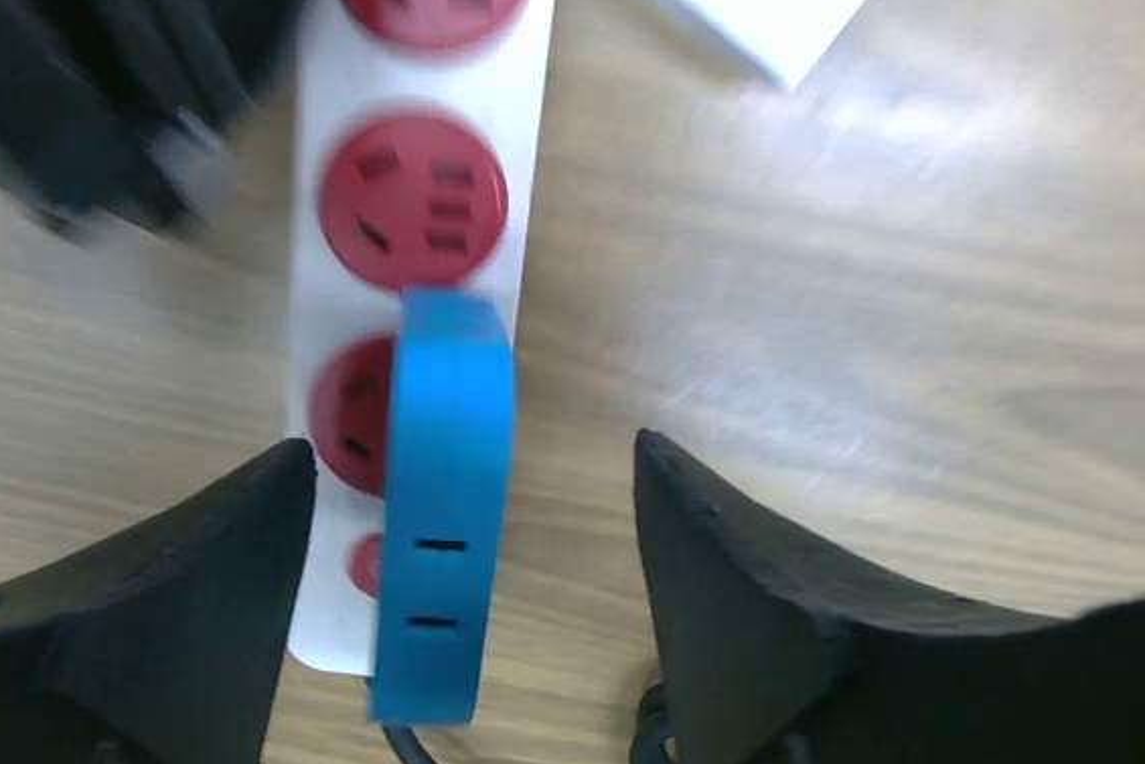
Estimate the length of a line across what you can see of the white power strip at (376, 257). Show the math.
Real span ~ 4.6 cm
Opposite edges: (291, 247), (519, 274)
Apparent span = sqrt((519 - 291)**2 + (274 - 247)**2) = 230 px
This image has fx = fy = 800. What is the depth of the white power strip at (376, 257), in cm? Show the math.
Distance from the camera = focal length * real span / apparent span = 800 * 4.6 / 230 = 16.0 cm
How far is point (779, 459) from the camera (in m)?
0.20
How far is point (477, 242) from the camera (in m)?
0.16
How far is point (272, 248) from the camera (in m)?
0.19
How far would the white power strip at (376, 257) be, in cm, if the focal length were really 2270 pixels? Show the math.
Distance from the camera = focal length * real span / apparent span = 2270 * 4.6 / 230 = 45.4 cm
